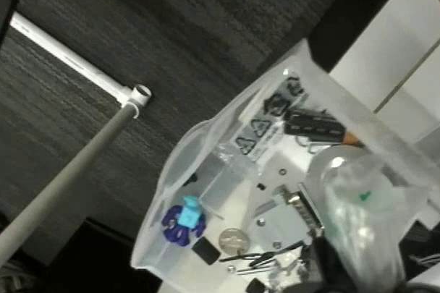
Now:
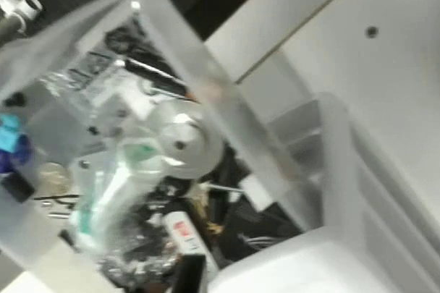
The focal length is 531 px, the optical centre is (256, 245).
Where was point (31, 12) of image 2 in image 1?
[142, 99]
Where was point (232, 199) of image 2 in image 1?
hidden
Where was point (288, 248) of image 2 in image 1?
out of view
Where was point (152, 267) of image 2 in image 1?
out of view
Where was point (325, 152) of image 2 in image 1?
out of view
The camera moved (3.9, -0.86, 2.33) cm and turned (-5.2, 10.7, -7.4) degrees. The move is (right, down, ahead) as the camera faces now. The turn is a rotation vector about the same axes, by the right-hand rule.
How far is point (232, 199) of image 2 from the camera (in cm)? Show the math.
Same point in image 1: hidden, so can't triangulate
Depth ≈ 29.1 cm
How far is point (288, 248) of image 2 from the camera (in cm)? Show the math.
Same point in image 1: out of view, so can't triangulate
Depth ≈ 25.4 cm
